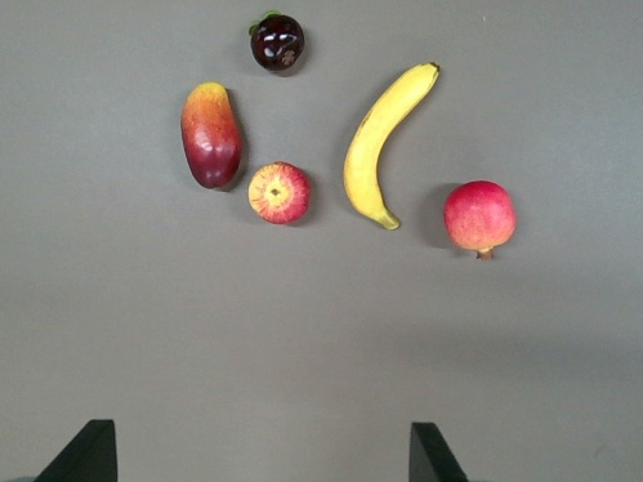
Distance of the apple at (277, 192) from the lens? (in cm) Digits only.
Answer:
55.9
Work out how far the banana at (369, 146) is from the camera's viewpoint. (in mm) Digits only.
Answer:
567
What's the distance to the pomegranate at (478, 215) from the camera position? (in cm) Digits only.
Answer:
53.8
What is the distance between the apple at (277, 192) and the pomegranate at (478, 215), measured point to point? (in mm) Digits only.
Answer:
217
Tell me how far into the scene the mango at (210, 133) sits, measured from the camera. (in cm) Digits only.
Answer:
56.5
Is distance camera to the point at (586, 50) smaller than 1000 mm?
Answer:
Yep.
